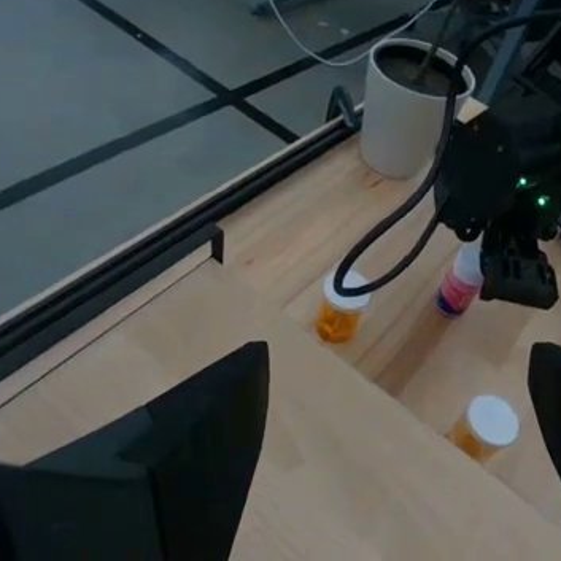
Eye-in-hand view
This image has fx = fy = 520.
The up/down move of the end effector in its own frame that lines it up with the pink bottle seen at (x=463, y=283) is 12.9 cm down.
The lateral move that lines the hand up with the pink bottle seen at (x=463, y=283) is 9.5 cm to the right.
